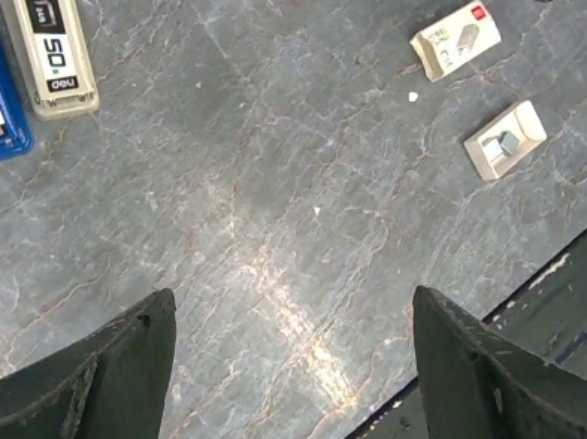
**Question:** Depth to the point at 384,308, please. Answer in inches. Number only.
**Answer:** 14.1

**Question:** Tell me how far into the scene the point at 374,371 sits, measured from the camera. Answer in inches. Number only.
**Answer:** 14.0

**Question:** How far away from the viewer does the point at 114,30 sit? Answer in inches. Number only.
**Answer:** 11.9

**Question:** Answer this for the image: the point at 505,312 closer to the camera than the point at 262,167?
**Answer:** no

